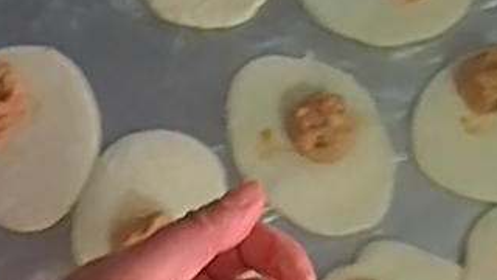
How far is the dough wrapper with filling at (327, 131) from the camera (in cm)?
54.1
